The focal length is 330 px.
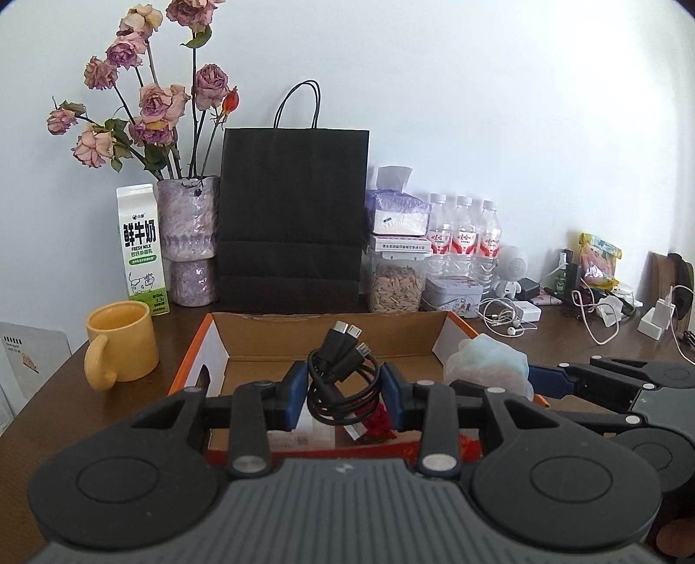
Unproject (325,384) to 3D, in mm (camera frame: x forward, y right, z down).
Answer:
(145, -9, 43)

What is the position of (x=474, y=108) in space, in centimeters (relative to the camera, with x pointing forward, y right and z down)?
(59.5, 28.4, -40.1)

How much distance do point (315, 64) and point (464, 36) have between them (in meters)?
0.352

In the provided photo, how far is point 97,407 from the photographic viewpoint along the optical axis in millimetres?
282

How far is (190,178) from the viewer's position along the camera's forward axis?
0.488 metres

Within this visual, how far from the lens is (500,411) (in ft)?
0.258

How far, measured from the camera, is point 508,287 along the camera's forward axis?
2.263 feet

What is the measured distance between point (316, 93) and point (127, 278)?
1.574ft

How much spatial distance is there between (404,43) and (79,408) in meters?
0.841

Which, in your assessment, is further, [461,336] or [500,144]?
[500,144]

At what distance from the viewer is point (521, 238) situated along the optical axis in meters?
0.708

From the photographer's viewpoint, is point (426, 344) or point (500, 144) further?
point (500, 144)

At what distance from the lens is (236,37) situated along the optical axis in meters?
0.495

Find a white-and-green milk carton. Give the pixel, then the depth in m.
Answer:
(140, 243), 0.468 m

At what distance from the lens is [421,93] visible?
0.578 meters

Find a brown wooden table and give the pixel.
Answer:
(57,417)

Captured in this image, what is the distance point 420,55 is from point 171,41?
0.545 metres

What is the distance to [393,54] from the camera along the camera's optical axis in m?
0.542

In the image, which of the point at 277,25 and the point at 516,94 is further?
the point at 516,94
